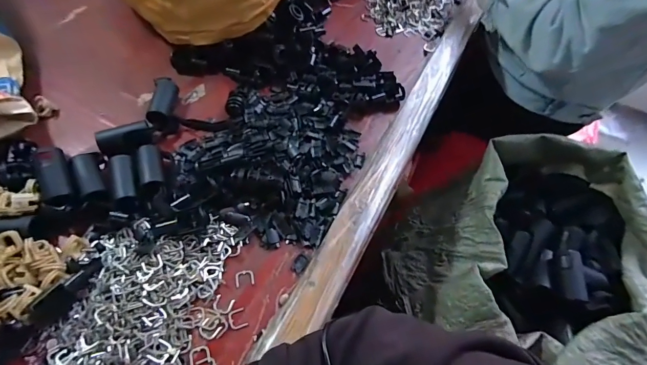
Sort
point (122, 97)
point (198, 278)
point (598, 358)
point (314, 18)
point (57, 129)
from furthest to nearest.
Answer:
point (314, 18)
point (122, 97)
point (57, 129)
point (598, 358)
point (198, 278)

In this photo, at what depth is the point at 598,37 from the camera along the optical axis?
0.457m

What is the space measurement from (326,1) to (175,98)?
0.345m

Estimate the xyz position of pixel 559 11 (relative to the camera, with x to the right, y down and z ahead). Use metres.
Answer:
(0.318, -0.231, 0.489)

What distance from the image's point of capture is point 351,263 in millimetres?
396

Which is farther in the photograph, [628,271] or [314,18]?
[314,18]

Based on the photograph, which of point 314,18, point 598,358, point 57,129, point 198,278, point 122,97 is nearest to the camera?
point 198,278

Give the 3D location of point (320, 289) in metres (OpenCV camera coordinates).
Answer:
(-0.003, 0.110, 0.375)

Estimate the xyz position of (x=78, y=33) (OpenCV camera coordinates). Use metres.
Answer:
(-0.395, -0.240, 0.583)

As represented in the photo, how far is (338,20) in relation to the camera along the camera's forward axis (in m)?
0.664

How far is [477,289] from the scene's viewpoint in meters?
0.425

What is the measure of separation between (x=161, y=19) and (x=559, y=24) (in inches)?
21.81

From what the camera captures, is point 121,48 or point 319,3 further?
point 319,3

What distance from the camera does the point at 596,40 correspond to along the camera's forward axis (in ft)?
1.511

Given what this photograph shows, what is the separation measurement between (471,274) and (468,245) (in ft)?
0.236

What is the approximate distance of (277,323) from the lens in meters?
0.360

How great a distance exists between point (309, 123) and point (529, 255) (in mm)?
341

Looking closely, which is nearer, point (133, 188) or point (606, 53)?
point (133, 188)

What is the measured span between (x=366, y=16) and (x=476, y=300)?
0.514 meters

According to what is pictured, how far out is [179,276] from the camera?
37.5 centimetres

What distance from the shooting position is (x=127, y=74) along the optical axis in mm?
550

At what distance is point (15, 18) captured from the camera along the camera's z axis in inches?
22.69

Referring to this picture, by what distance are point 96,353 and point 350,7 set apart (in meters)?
0.654
